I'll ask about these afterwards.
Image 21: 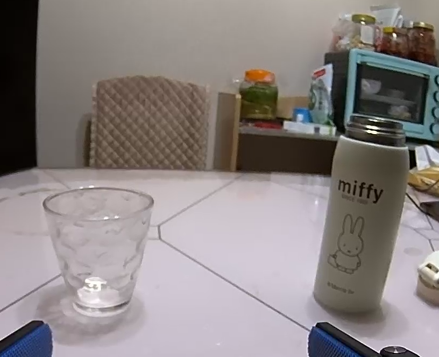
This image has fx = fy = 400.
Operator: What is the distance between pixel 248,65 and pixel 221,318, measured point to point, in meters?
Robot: 1.37
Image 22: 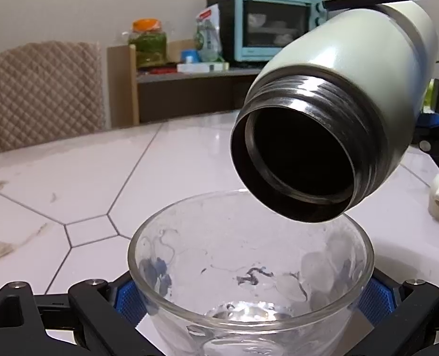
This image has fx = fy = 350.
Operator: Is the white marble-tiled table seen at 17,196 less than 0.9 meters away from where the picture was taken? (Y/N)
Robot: Y
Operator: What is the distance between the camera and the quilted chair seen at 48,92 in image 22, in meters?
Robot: 1.09
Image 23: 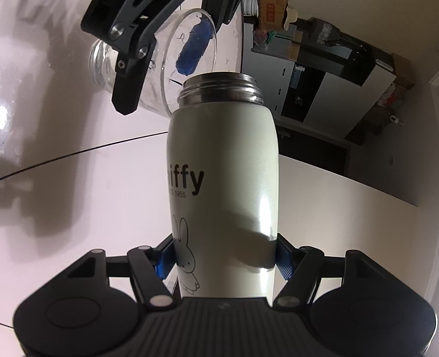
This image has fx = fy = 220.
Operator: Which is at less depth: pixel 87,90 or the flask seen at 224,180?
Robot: flask seen at 224,180
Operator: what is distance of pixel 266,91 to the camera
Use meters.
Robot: 2.56
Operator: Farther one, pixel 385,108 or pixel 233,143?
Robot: pixel 385,108
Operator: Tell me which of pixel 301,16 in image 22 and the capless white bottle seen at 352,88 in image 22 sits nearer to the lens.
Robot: capless white bottle seen at 352,88 in image 22
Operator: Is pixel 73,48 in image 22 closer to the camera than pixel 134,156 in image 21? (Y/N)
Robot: Y
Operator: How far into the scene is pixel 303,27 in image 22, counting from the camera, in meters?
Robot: 1.34
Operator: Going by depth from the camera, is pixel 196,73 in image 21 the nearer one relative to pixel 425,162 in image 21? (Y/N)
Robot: N
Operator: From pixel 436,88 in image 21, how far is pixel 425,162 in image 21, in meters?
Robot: 0.66
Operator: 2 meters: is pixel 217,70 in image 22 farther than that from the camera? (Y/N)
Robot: N
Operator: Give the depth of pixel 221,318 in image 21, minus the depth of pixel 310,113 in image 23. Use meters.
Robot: -2.43
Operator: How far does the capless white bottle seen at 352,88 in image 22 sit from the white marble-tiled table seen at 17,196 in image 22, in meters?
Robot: 0.39
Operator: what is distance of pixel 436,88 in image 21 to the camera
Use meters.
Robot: 1.35
